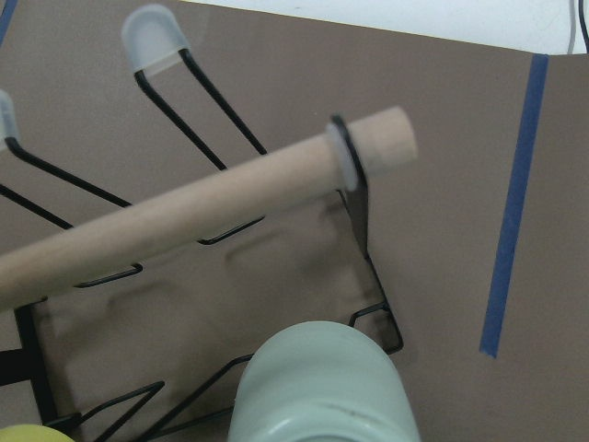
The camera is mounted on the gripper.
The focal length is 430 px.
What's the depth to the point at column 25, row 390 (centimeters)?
28.6 cm from the camera.
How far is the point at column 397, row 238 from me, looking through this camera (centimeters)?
Roughly 27.2 cm from the viewpoint.
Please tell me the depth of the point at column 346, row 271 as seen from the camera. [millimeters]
271 mm.
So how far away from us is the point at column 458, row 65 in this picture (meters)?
It's roughly 0.287 m from the lens.
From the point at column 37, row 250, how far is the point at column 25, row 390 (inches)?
They're about 9.4 in apart.
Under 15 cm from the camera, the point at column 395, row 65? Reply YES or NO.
NO
